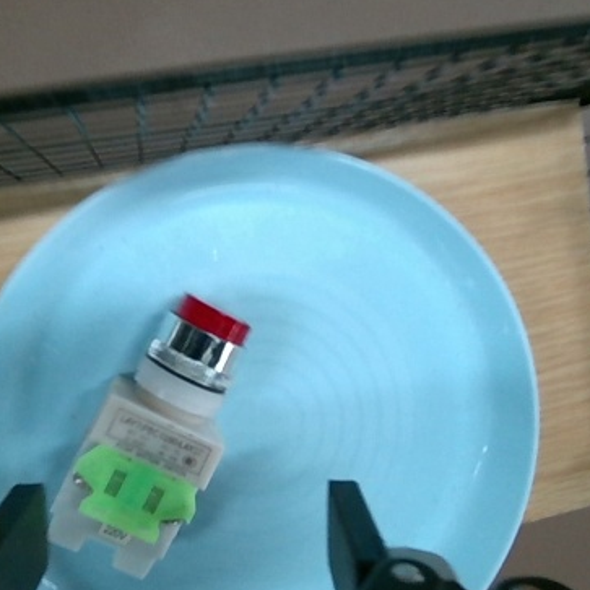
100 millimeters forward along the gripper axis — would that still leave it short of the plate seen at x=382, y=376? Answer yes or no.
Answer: no
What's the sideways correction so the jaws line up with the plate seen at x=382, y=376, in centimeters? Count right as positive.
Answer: 6.6
